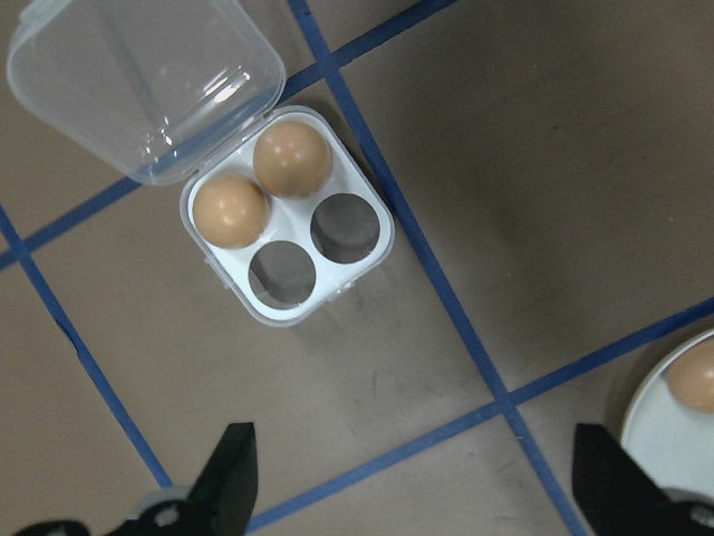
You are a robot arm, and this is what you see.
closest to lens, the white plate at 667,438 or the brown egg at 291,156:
the brown egg
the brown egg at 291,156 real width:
4.1 cm
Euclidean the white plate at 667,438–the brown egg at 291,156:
29.0 cm
